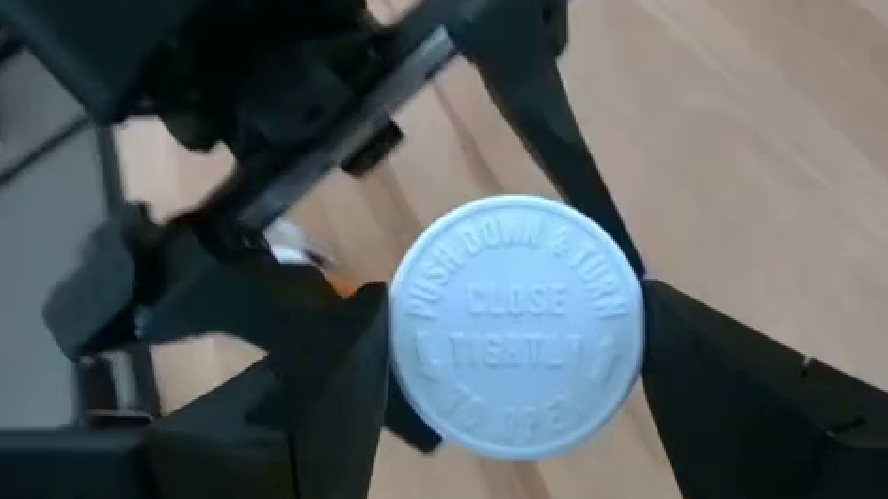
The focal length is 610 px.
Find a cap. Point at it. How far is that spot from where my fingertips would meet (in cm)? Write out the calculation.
Where the fingertips would meet: pixel (509, 304), depth ≈ 10.9 cm
Cap: pixel (516, 302), depth ≈ 10.1 cm
Forward = object depth − fingertip depth = 10.1 − 10.9 = -0.8 cm
Right of the fingertips ≈ 0.0 cm
Down from the fingertips ≈ -0.2 cm
Distance = √(forward² + right² + down²) = √((-0.8)² + 0.0² + (-0.2)²) = 0.8 cm
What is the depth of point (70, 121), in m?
1.926
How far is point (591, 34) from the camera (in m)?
0.327
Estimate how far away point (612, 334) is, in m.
0.099
